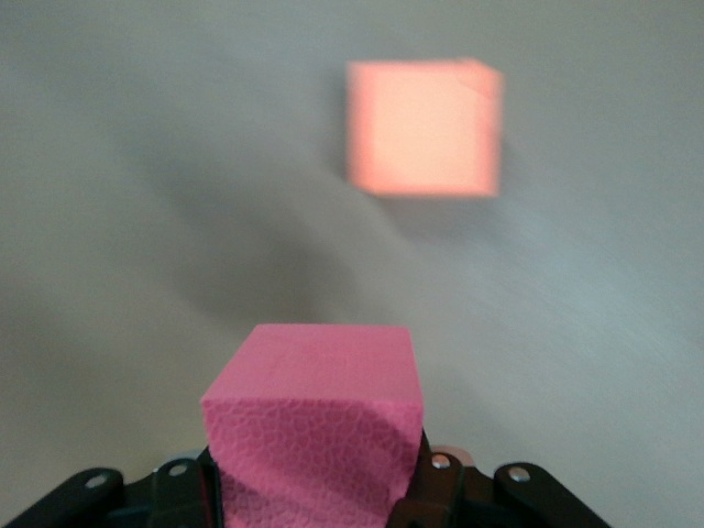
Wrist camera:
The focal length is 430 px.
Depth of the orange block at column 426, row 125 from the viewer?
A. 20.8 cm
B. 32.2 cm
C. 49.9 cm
A.
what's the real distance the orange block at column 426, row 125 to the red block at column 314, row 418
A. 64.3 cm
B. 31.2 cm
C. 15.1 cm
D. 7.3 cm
C.
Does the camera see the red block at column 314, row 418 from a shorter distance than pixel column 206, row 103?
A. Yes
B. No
A.
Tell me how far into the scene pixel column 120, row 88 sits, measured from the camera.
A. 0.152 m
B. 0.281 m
B.
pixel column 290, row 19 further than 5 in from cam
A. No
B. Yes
B.
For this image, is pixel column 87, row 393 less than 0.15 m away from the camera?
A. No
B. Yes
A.
